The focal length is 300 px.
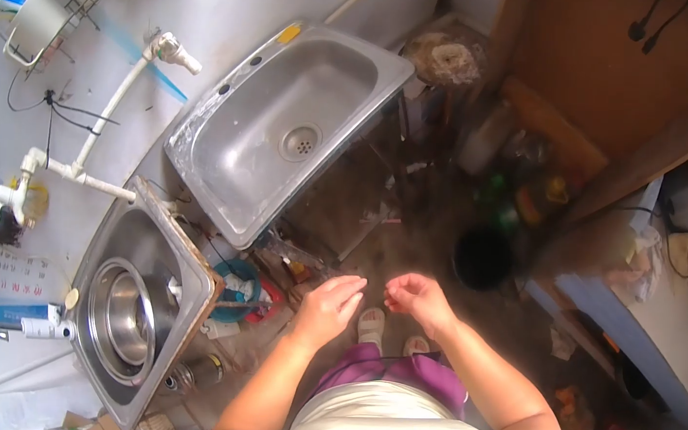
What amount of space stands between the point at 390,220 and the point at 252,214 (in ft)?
2.866

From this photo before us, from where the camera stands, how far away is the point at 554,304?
3.171ft

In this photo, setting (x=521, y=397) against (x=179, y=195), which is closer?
(x=521, y=397)

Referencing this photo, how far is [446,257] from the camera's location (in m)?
1.260

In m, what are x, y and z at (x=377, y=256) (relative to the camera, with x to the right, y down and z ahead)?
(0.143, 0.181, 1.294)

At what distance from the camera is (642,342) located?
0.508 metres

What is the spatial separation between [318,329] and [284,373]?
8.0 cm

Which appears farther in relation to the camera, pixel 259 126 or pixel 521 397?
pixel 259 126

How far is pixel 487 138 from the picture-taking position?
3.461 feet

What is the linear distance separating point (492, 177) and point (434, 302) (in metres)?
0.884

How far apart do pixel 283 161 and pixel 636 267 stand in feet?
2.930

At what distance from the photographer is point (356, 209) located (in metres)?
1.270

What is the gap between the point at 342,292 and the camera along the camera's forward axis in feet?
1.283

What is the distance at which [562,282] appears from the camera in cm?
73.7

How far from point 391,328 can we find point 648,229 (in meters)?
1.123

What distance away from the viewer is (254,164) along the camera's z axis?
0.666 metres

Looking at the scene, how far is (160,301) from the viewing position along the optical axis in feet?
1.901

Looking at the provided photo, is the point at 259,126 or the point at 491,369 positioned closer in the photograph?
the point at 491,369

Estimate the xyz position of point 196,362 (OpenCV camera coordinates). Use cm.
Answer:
(-70.7, 67.1, 115.6)

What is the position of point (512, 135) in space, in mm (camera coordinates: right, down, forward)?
(642, -318, 1003)

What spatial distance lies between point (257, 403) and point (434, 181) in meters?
1.134
